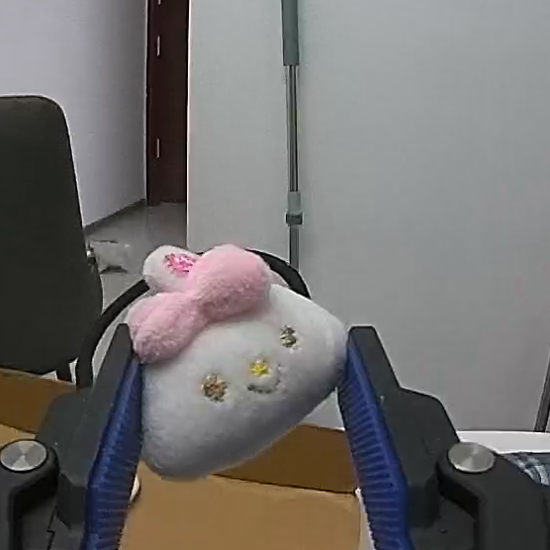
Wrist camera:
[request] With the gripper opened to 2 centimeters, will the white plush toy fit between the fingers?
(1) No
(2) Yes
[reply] (1) No
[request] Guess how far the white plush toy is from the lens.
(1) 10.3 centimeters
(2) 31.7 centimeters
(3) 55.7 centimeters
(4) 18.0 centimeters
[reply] (1) 10.3 centimeters
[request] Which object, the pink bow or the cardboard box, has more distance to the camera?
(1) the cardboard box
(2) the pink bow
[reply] (1) the cardboard box
